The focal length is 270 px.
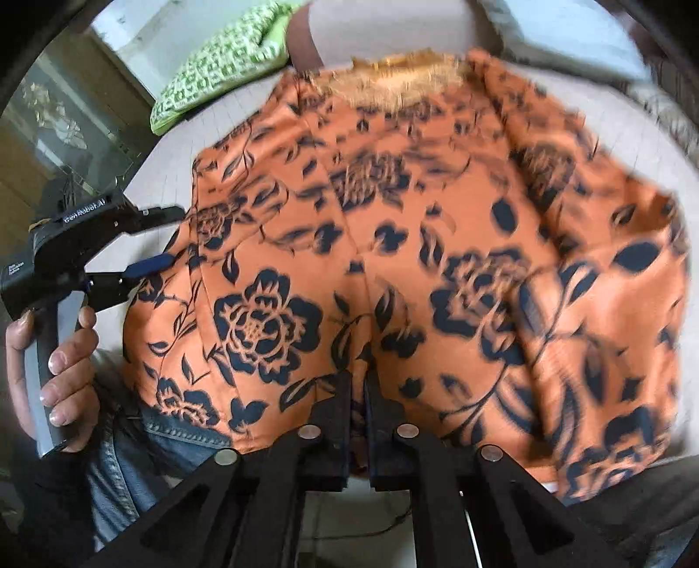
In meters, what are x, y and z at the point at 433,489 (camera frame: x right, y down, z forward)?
(0.020, 0.044, 0.053)

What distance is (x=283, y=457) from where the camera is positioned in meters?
0.065

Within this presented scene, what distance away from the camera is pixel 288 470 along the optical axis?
0.060 meters

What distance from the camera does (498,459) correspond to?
6.1cm

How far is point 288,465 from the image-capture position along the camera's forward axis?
0.063m

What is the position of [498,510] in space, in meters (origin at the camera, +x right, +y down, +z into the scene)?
(0.035, 0.048, 0.044)

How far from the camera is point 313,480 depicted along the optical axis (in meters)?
0.065

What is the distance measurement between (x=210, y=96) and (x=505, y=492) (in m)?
0.912

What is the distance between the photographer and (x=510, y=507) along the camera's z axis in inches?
1.73

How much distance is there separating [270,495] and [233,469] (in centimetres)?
1.6

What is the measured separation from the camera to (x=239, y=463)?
63 mm

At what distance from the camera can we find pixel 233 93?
1.747 ft
